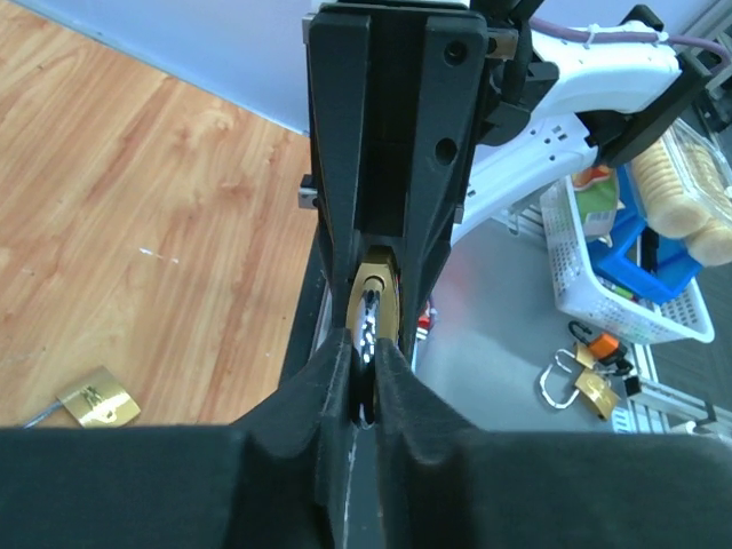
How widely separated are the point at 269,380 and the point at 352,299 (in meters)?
0.386

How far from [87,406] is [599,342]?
69.1 cm

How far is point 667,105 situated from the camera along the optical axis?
433 mm

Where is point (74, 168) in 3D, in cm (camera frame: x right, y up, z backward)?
(-33.0, 12.0, -55.3)

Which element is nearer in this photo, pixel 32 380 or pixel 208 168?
pixel 32 380

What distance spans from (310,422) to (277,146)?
0.682 metres

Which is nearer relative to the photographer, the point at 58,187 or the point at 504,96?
the point at 504,96

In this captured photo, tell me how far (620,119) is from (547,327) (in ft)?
1.274

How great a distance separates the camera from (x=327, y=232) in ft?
0.628

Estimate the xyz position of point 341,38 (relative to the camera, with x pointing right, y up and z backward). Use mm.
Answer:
(-8, 81, -169)

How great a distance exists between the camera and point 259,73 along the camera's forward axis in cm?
76.7

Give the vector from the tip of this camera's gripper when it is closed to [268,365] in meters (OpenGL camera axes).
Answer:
(-0.104, -0.078, -0.385)

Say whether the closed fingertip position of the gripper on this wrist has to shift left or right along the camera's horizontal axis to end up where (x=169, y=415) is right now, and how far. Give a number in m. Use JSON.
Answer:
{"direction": "left", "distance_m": 0.184}

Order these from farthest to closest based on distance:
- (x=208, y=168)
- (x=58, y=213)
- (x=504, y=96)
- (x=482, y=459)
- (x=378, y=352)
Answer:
(x=208, y=168) → (x=58, y=213) → (x=504, y=96) → (x=378, y=352) → (x=482, y=459)

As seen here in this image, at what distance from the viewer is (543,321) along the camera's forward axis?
77.5cm

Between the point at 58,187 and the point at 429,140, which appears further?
the point at 58,187

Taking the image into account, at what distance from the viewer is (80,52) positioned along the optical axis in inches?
25.40

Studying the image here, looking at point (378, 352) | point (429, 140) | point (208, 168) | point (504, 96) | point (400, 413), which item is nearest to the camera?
point (400, 413)

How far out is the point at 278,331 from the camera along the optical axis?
1.843 feet

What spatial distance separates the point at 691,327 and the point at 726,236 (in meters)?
0.158

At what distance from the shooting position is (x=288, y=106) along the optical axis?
2.639 feet

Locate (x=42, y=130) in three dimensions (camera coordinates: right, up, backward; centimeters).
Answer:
(-37.2, 16.5, -56.0)

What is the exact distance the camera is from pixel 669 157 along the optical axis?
730 millimetres

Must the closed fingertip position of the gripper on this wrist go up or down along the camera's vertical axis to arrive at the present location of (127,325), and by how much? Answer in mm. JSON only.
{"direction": "down", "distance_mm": 31}

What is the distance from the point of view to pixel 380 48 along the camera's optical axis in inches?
7.04

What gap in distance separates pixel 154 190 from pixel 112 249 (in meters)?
0.099

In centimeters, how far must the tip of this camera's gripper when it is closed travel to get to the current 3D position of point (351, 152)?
7.0
